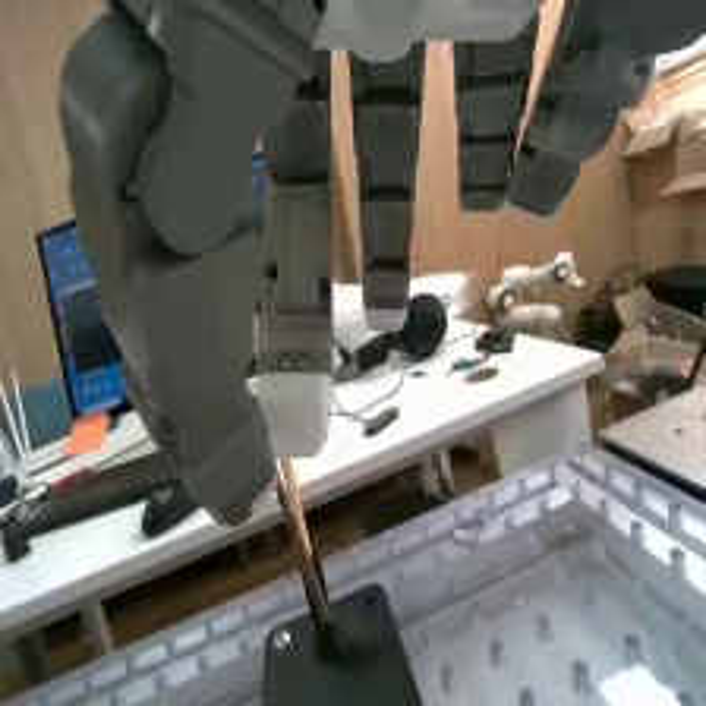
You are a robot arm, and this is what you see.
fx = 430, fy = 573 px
The black block @ [338, 660] is at a depth of 0.21 m.
Relative to the camera, the spot at [575, 584] sits at a depth of 0.22 m.
From the camera's viewpoint, the farther of the spot at [464, 219] and the spot at [685, 332] is the spot at [464, 219].
From the lens, the spot at [505, 411] is about 0.62 m away.
In this image, the depth of the spot at [36, 181] is roughly 2.38 m.
In the comparison between the spot at [638, 490] and the spot at [603, 237], the closer to the camera is the spot at [638, 490].
